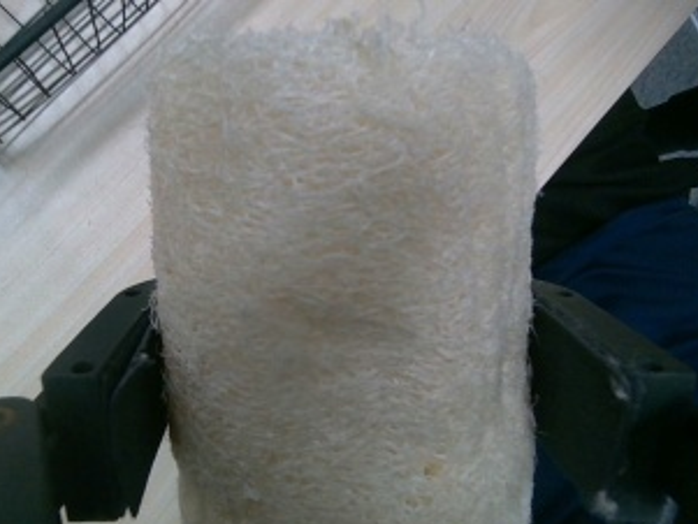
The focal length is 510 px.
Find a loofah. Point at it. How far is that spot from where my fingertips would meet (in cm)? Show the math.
Where the fingertips would meet: at (337, 311), depth ≈ 11.4 cm
Loofah: at (342, 288), depth ≈ 6.6 cm
Ahead = object depth − fingertip depth = 6.6 − 11.4 = -4.8 cm
Right of the fingertips ≈ -0.3 cm
Down from the fingertips ≈ -0.6 cm
Straight-line distance = √(ahead² + right² + down²) = √((-4.8)² + (-0.3)² + (-0.6)²) = 4.8 cm
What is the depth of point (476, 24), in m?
0.259
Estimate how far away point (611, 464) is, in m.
0.069
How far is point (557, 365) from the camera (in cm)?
8.0
